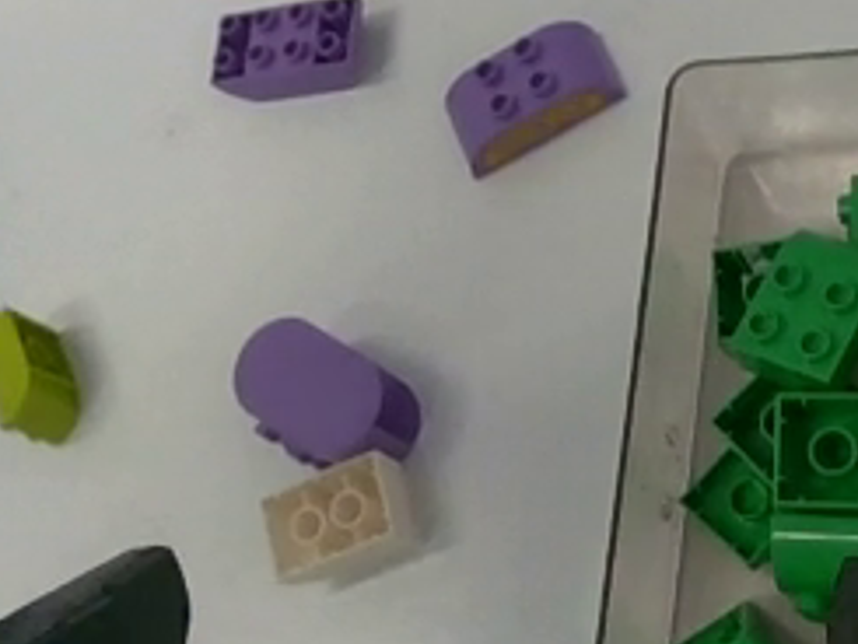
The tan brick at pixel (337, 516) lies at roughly 46.7 cm from the camera.
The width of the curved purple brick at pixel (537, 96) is 3.8 cm.
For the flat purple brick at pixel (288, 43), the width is 3.8 cm.
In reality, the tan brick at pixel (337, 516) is 3.6 cm wide.
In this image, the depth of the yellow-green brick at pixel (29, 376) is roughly 52.1 cm.
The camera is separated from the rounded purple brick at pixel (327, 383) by 47.2 cm.
